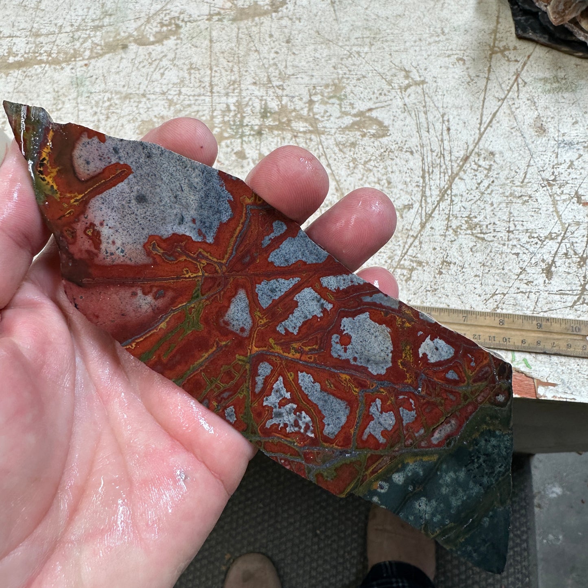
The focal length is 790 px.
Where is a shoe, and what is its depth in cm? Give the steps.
Pixel: (398, 542)
Opposite edges: (367, 523), (435, 565)
Size in the image = √((435 - 367)² + (565 - 523)²) = 80 px
True size ≈ 11.5 cm
Depth = focal length × true size / size in the image = 790 × 11.5 / 80 = 113.6 cm
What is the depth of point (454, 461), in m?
0.83
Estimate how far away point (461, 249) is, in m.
1.08
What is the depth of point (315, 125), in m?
1.14
